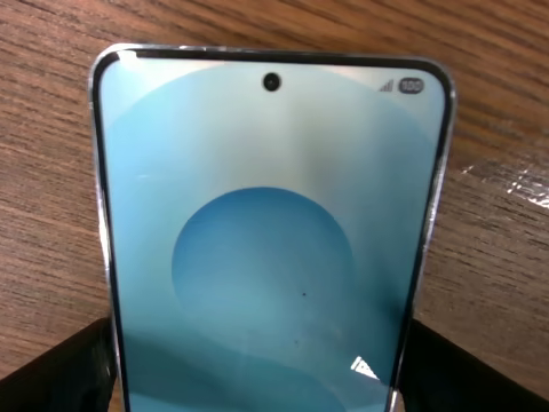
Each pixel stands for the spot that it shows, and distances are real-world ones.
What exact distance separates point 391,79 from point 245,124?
2.9cm

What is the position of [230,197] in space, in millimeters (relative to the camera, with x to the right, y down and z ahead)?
(-9, -2, 76)

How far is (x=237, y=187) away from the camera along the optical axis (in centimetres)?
7.6

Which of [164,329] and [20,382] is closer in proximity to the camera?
[20,382]

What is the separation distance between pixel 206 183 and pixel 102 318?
4.5 centimetres

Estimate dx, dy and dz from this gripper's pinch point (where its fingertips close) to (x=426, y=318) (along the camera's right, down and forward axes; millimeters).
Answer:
(44, -4, 4)

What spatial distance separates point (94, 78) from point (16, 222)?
0.042 m

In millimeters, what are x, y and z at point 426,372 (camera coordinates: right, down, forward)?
(33, 36, 81)

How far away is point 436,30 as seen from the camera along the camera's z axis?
77 millimetres

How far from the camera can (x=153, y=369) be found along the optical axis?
3.46 inches

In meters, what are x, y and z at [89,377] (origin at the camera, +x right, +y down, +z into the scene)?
(-0.040, 0.037, 0.078)

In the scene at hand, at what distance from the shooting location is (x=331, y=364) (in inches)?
3.52

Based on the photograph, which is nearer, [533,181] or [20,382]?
[20,382]

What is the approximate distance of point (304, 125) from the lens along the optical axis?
0.240 ft

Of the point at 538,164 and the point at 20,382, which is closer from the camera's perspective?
the point at 20,382

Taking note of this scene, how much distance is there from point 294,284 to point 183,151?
1.47 inches

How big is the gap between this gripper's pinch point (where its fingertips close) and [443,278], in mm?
50

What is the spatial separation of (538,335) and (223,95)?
10.4 centimetres

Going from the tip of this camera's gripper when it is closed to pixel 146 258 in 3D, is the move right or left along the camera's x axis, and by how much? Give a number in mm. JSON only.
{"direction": "left", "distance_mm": 23}

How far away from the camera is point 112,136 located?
0.236 ft

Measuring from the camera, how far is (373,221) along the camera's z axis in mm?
80

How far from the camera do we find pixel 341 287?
84mm

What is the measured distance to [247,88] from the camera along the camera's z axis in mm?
71

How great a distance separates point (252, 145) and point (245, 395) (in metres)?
0.061
